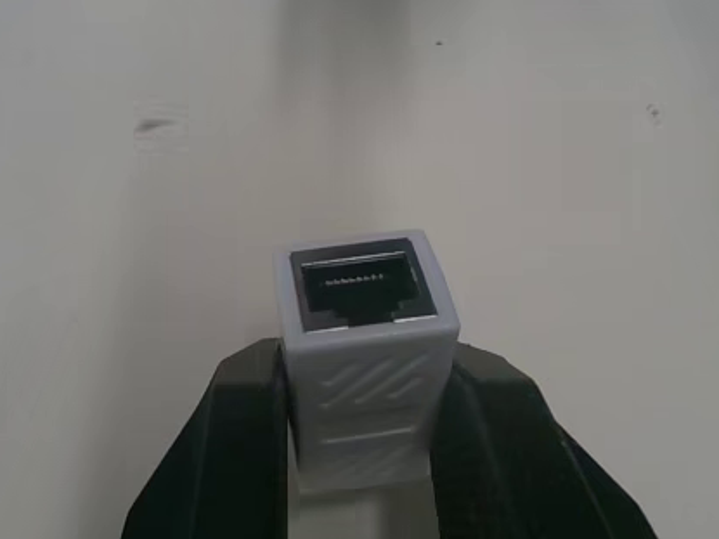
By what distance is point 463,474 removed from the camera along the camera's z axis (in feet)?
0.256

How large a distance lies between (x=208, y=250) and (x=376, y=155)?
38 mm

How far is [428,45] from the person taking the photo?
150 millimetres

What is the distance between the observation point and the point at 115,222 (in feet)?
0.409

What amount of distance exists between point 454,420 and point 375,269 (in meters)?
0.021

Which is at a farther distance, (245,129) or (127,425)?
(245,129)

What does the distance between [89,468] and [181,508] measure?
0.046 m

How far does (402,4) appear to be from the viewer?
0.156m

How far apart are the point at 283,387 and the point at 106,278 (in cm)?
5.3

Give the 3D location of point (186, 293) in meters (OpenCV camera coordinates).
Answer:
(-0.030, 0.004, 0.117)

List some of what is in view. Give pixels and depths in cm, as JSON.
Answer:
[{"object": "coupler", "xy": [368, 333], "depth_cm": 8.0}]

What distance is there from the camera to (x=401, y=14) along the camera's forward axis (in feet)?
0.507

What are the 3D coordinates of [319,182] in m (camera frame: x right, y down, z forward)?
(-0.008, -0.016, 0.131)

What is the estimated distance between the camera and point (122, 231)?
0.123 meters

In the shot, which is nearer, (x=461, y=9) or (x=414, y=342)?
(x=414, y=342)

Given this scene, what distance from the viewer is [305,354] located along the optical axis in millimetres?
80

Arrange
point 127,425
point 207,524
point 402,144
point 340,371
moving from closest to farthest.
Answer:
point 207,524, point 340,371, point 127,425, point 402,144

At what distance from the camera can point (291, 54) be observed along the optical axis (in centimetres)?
14.7
